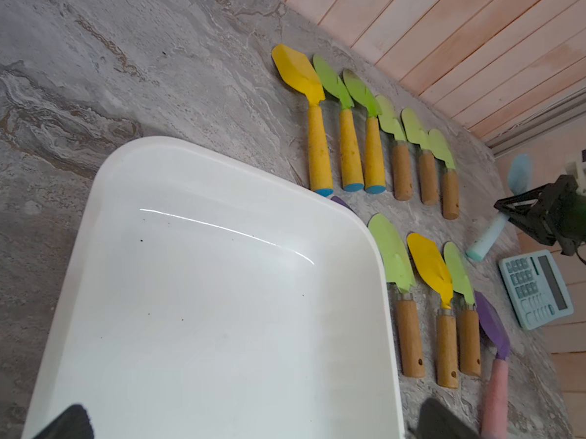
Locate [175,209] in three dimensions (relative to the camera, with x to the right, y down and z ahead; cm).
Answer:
(-9.9, -0.8, 26.6)

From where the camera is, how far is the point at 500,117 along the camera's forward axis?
79.5 centimetres

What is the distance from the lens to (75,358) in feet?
0.62

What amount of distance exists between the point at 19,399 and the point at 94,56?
25.0 centimetres

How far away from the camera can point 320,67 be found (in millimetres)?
445

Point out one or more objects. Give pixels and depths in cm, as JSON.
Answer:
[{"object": "white storage box", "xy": [224, 311], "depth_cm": 26.8}]

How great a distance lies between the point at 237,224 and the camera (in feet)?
0.99

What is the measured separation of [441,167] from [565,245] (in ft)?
0.65

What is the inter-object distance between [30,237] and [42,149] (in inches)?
2.49

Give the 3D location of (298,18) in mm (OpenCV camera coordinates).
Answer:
(4, -270, 486)

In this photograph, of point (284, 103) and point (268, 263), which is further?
point (284, 103)

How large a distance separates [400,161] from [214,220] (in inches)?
12.29

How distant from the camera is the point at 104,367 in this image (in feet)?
0.66

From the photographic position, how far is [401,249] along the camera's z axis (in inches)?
17.54

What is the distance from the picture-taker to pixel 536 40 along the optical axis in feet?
2.06

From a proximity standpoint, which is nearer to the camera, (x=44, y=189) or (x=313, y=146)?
(x=44, y=189)

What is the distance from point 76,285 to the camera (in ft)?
0.48

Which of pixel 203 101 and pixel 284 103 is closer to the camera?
pixel 203 101
